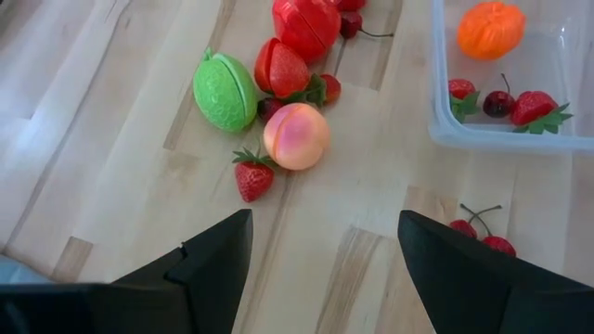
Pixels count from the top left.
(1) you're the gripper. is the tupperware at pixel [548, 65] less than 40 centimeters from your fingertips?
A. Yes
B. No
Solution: A. Yes
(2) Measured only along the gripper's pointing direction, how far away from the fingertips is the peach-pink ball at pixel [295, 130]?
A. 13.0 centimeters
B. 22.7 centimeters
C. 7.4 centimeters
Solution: A. 13.0 centimeters
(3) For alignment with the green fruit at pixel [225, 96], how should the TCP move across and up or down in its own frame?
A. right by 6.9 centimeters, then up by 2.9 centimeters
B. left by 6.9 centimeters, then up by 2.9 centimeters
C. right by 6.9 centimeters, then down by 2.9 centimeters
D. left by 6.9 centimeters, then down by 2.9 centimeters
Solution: B. left by 6.9 centimeters, then up by 2.9 centimeters
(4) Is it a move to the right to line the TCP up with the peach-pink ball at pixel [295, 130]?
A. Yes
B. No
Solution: B. No
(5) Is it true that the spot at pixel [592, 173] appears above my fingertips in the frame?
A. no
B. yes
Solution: B. yes
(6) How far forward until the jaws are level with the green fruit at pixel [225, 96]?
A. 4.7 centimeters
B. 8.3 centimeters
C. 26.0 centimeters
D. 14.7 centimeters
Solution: D. 14.7 centimeters
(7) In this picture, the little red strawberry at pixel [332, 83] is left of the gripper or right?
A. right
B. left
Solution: A. right
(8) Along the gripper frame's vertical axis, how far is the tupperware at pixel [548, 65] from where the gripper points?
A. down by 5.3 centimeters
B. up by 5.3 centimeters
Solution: B. up by 5.3 centimeters
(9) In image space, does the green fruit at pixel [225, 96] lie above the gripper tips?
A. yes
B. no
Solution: A. yes
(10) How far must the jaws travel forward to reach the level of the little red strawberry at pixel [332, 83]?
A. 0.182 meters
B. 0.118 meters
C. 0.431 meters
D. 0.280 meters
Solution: A. 0.182 meters
